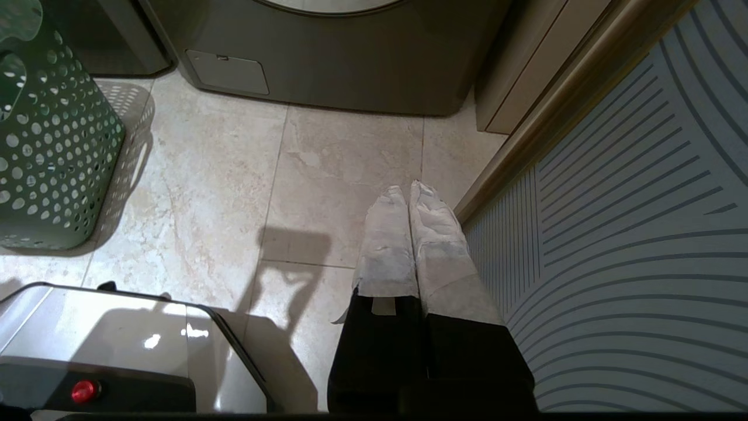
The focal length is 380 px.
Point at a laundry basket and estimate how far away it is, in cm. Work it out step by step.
Location: (61, 124)
Edge pixels: (62, 38), (62, 248)
Apparent size = 248 - 38 = 210 px
Real size ~ 37.2 cm
Depth = focal length * real size / apparent size = 380 * 37.2 / 210 = 67.3 cm
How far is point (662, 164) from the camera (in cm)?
23.1
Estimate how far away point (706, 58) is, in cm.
20.8
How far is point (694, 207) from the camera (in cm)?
20.6
